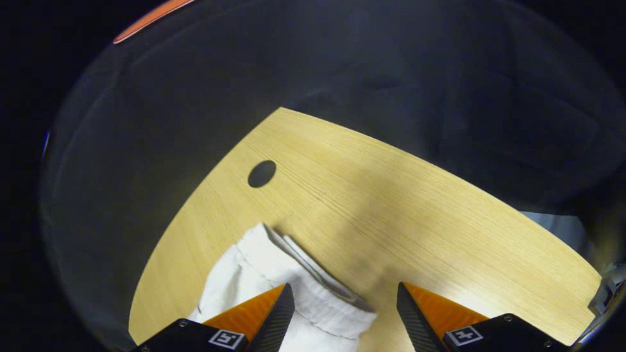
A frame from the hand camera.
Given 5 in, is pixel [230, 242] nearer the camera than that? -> no
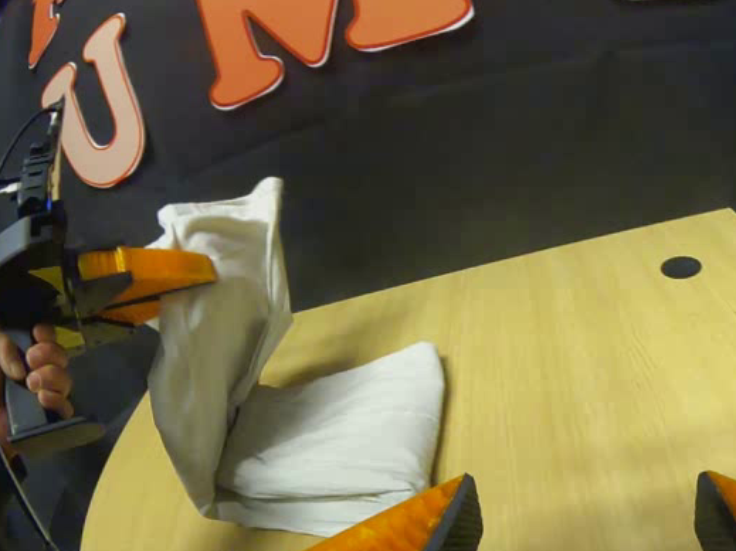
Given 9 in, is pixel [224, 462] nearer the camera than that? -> no
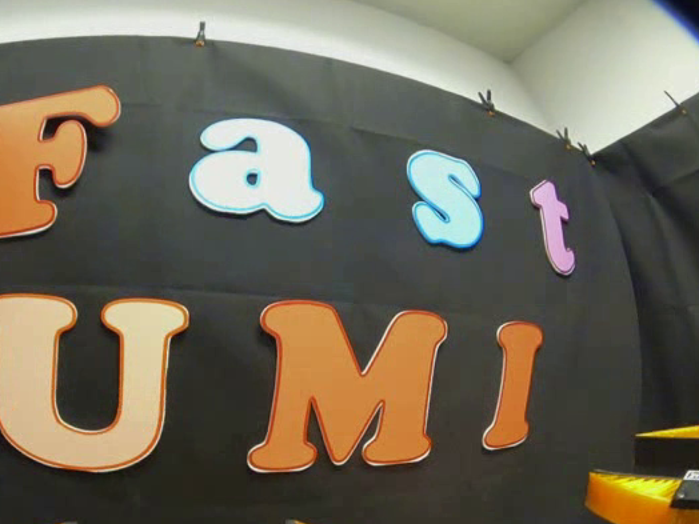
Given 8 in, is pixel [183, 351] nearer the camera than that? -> no
